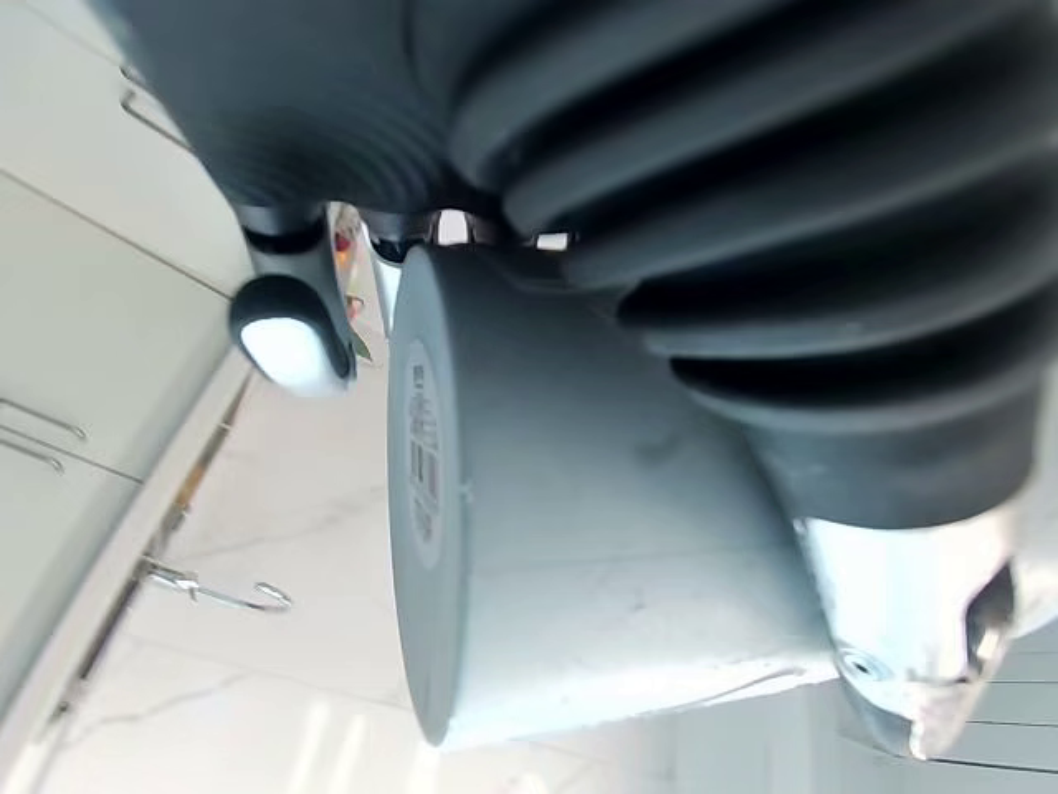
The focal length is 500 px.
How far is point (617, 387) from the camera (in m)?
0.076
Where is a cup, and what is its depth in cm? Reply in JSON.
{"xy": [579, 561], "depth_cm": 7.2}
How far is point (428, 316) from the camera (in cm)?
8.3
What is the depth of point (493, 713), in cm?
7.3
